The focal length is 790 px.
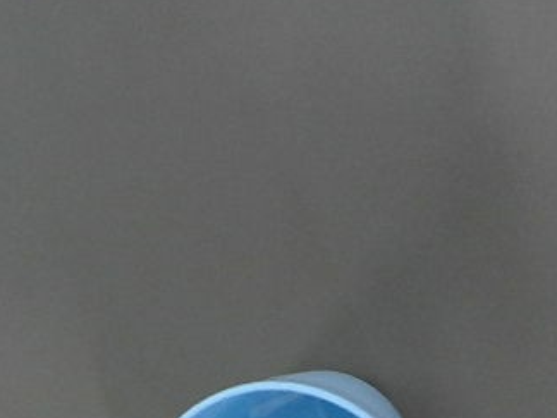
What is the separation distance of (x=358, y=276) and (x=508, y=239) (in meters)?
0.050

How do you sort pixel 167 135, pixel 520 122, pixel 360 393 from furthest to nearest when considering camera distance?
pixel 167 135 > pixel 520 122 > pixel 360 393

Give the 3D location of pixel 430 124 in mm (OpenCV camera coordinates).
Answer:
(51, -29, 270)

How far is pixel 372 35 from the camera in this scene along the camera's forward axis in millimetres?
275

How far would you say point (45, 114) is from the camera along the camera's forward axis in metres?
0.298

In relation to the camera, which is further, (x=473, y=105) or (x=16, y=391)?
(x=16, y=391)

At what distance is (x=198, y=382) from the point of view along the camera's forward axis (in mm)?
283

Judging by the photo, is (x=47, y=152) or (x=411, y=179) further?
(x=47, y=152)

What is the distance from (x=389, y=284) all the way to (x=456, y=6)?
0.318ft

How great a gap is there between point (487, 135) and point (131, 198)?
12.7 centimetres

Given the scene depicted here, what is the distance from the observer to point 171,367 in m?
0.285

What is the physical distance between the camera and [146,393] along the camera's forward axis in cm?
28.7

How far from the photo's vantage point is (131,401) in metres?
0.288

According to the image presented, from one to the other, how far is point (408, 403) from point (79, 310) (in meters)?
0.121

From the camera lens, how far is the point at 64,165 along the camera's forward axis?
0.296 metres

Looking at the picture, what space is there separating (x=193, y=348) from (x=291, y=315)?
3.7 cm

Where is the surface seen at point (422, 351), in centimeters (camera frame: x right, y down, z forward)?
(4.7, 4.7, 26.8)

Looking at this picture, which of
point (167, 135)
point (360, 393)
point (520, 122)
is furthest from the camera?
point (167, 135)

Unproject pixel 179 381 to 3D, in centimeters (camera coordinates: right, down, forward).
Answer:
(-3.5, 6.1, 28.4)

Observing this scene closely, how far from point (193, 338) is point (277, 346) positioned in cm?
3.1

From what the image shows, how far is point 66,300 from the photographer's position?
0.965ft

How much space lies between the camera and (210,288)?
283mm

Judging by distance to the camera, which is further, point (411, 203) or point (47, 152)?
point (47, 152)
